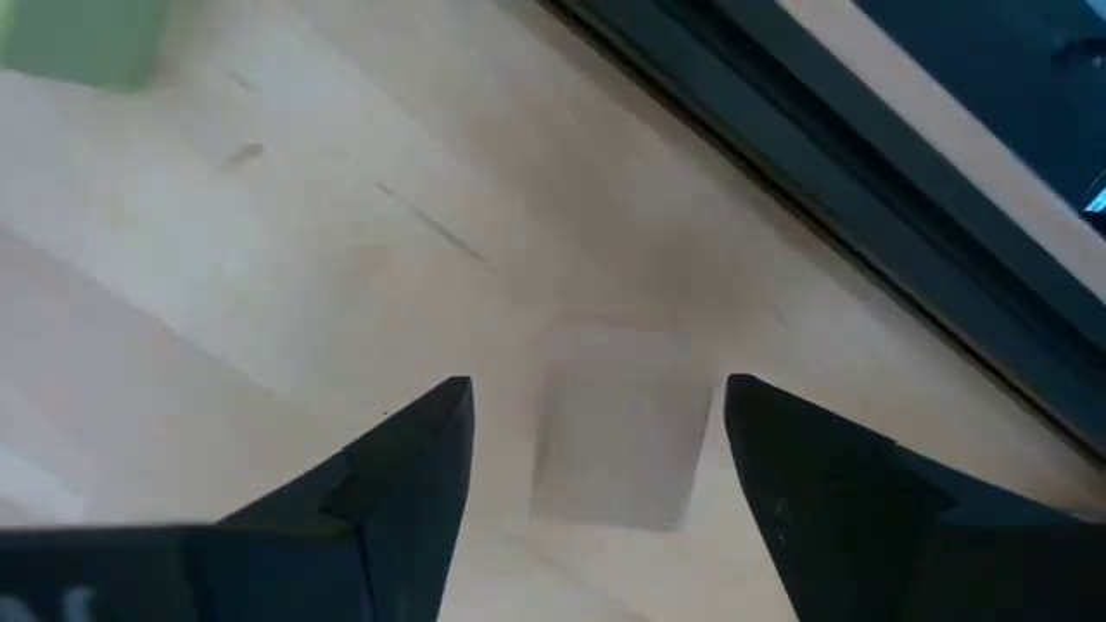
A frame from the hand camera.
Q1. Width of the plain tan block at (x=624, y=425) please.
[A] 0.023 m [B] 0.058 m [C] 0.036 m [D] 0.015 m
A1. C

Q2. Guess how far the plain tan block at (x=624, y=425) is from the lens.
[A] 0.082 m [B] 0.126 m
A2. B

